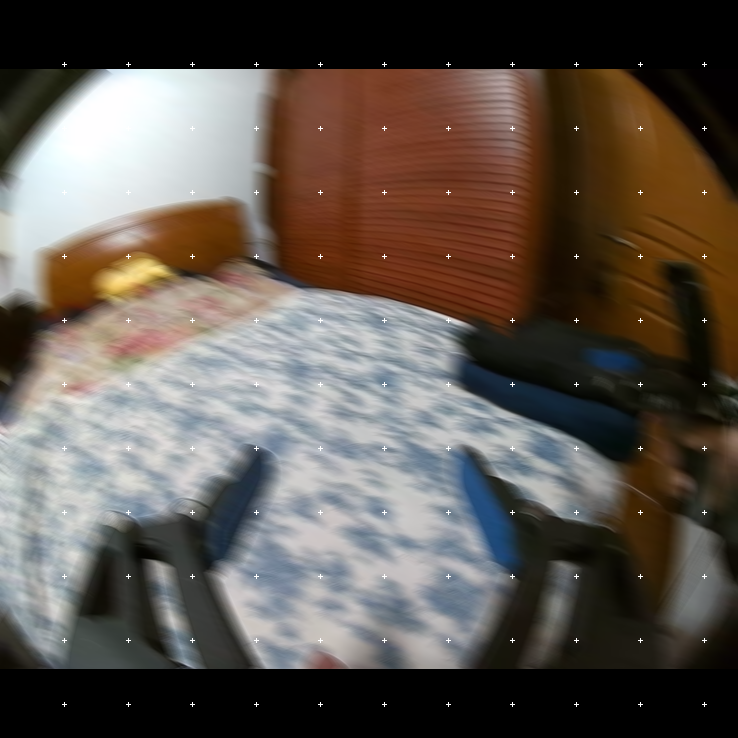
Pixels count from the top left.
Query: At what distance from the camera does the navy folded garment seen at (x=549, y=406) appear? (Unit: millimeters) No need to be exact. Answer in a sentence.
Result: It's 345 mm away.
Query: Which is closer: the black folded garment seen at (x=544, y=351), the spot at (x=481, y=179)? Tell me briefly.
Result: Closer: the black folded garment seen at (x=544, y=351)
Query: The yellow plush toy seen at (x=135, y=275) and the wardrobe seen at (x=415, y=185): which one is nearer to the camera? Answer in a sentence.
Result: That would be the wardrobe.
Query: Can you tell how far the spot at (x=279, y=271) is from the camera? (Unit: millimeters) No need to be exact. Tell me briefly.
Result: Close to 1353 mm.
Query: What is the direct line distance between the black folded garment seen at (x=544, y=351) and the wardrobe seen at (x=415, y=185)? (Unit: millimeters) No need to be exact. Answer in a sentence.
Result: It's about 617 mm.
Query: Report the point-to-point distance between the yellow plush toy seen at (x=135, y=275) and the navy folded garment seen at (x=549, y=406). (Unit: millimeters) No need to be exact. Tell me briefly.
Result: About 1726 mm.
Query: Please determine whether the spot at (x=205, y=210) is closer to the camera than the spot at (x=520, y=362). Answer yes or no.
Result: no
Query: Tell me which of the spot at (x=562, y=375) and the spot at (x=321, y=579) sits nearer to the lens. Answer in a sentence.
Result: The spot at (x=321, y=579) is closer to the camera.
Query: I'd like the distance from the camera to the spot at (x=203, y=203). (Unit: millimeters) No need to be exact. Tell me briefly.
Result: Looks like 1318 mm.
